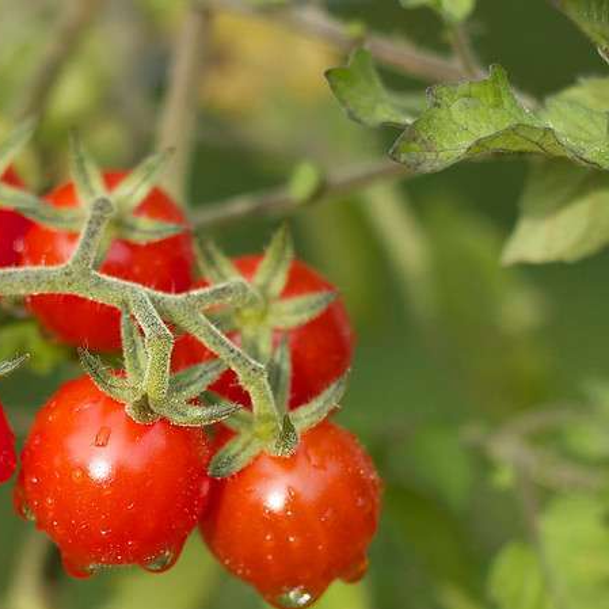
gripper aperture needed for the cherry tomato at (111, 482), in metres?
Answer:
0.024 metres
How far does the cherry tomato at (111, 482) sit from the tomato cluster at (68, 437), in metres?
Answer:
0.008 metres
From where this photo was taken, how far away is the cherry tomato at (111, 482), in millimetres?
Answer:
263 millimetres
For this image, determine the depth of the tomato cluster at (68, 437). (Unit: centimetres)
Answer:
26.7 centimetres
